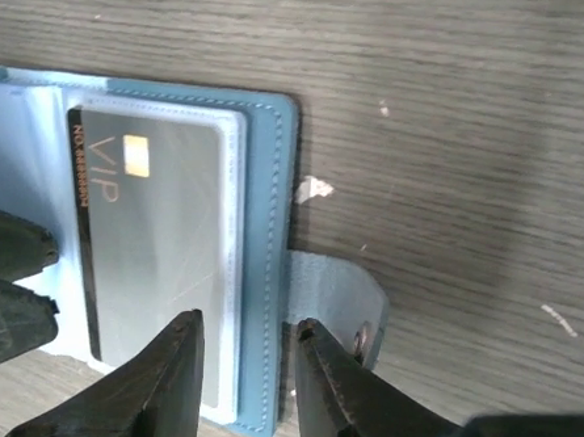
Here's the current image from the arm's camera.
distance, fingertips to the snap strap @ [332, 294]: 2.5 cm
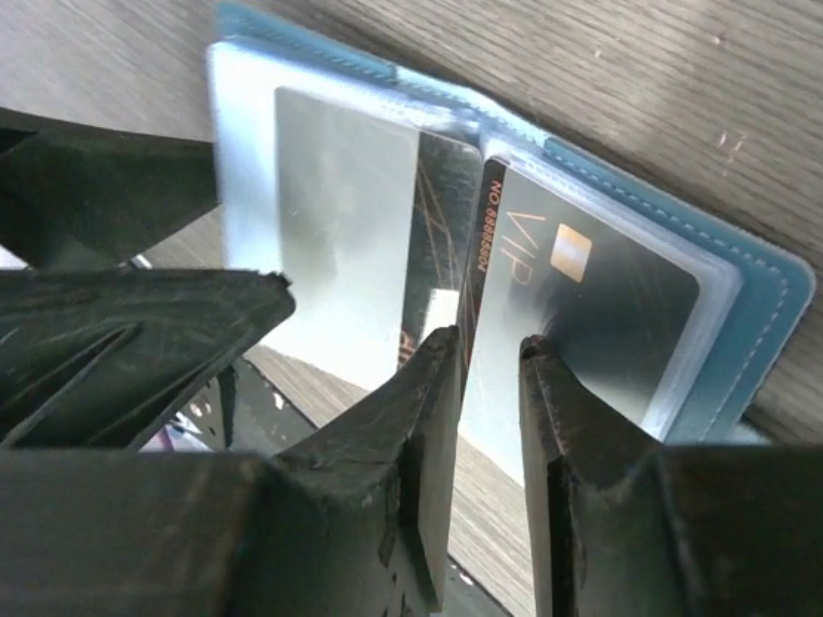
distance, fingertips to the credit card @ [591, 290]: 3.2 cm
